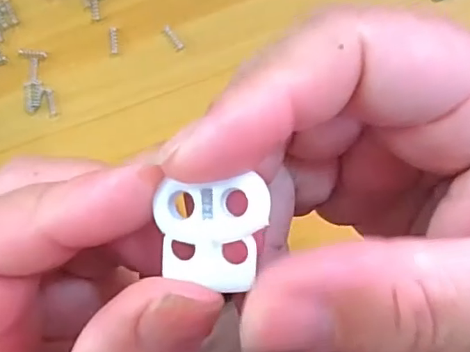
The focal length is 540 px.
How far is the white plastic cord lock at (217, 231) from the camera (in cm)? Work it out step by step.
Endpoints: (229, 178), (228, 294)
Actual size ≈ 2.2 cm
Size in the image = sqrt((229 - 228)^2 + (294 - 178)^2) = 116 px
Depth = focal length * actual size / size in the image = 540 * 2.2 / 116 = 10.2 cm
